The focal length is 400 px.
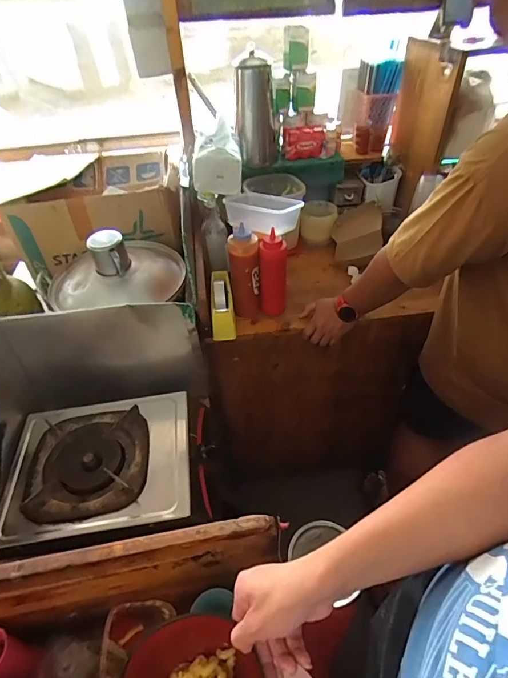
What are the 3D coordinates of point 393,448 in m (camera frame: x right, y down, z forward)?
(0.428, 0.334, 1.204)

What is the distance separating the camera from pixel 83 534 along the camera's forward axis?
0.652 meters

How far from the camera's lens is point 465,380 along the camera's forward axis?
0.817 m

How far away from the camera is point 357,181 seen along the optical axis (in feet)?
4.034

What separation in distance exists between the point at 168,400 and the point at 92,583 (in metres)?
0.399

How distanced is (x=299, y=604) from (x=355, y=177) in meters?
1.188

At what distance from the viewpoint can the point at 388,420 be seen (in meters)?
1.169

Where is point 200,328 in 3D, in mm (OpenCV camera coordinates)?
(-126, -24, 943)

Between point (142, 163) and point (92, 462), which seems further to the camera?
point (142, 163)

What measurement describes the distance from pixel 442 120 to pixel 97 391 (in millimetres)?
1124

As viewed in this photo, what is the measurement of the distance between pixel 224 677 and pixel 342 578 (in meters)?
0.189

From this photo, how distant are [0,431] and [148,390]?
303mm

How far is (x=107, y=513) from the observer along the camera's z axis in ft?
2.193

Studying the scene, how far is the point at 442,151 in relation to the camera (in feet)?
3.813

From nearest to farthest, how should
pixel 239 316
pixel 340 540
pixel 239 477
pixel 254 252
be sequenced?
pixel 340 540 → pixel 254 252 → pixel 239 316 → pixel 239 477

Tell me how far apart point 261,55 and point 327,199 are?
1.360 ft

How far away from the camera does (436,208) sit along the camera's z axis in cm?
61.4

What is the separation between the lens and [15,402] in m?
0.856

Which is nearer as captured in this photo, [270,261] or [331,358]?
[270,261]

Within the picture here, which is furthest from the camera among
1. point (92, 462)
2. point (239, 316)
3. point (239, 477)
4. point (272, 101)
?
point (239, 477)

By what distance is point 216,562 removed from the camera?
0.508 m

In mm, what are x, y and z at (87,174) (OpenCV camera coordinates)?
(-502, -495, 1209)

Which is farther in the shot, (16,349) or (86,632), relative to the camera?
(16,349)
